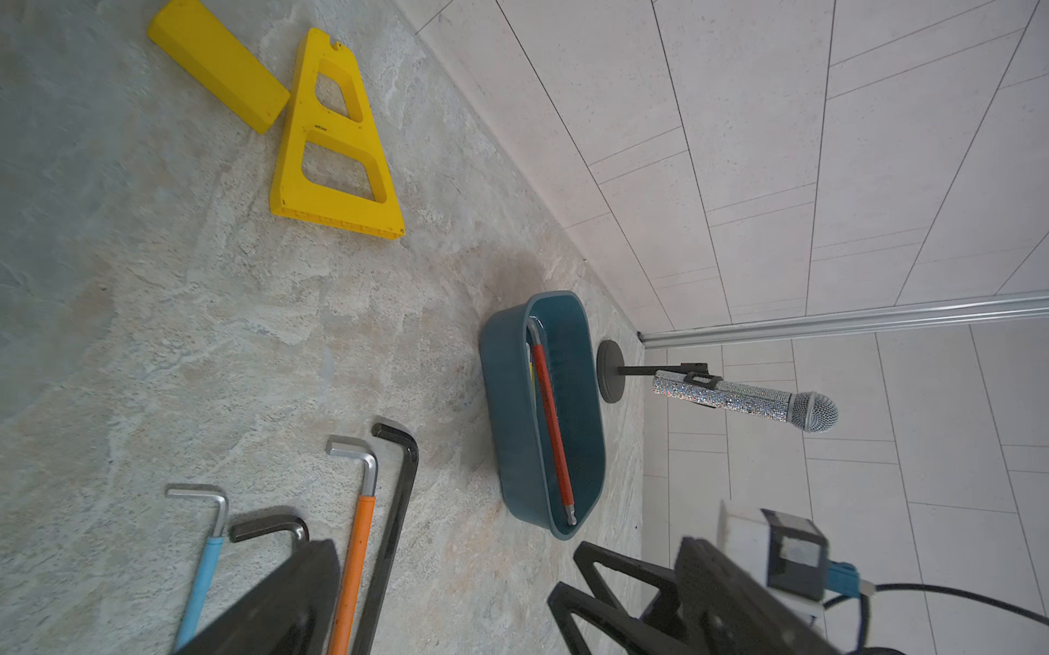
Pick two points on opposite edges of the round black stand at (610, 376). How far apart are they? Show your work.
Real span ~ 10.6 cm
Edges: (609, 340), (611, 402)
Apparent span = sqrt((611 - 609)**2 + (402 - 340)**2) = 62 px
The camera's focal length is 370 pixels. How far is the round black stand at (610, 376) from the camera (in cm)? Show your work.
Distance from the camera = focal length * real span / apparent span = 370 * 10.6 / 62 = 63.3 cm
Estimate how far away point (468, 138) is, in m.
0.400
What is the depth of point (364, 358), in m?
0.274
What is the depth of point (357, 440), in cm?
26.5
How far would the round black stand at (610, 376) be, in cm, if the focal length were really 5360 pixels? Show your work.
Distance from the camera = focal length * real span / apparent span = 5360 * 10.6 / 62 = 916.4 cm
